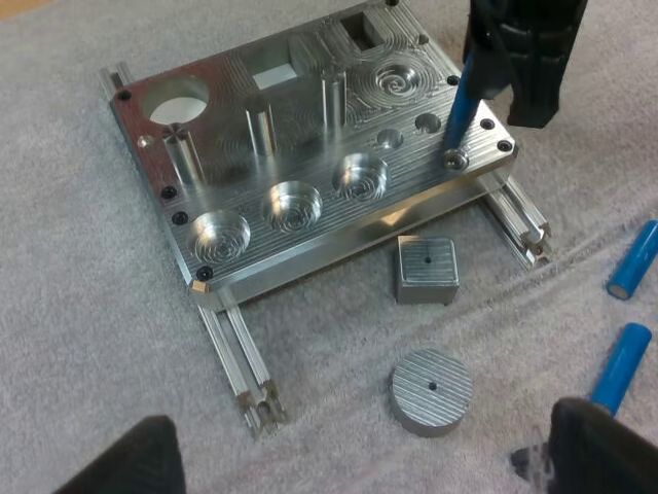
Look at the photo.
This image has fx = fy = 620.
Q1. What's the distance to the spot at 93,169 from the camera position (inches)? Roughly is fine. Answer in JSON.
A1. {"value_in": 20}

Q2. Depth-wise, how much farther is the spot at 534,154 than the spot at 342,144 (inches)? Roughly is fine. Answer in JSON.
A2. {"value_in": 3}

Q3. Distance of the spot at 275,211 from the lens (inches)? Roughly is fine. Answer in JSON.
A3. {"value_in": 16}

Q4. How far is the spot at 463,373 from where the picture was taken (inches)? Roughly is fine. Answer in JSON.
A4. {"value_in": 15}

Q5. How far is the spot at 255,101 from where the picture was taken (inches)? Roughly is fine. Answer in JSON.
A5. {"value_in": 16}

